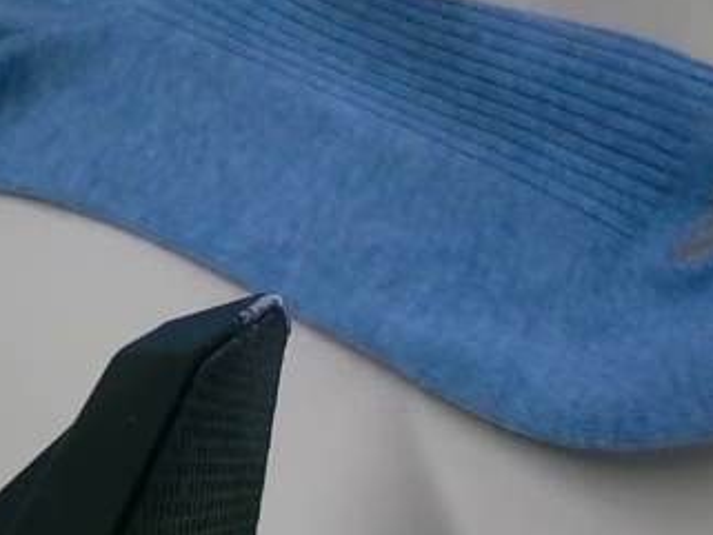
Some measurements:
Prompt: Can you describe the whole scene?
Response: A blue knitted sock with a ribbed section lies flat on a pale, plain surface. A dark gripper finger with a textured side and a worn tip reaches in from the lower left, close to the sock's edge.

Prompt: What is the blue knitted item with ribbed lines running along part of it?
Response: It is a sock.

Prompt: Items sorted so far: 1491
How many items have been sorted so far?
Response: So far, 1491 items have been sorted.

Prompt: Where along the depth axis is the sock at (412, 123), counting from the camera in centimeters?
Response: 17.8

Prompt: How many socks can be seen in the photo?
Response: One sock

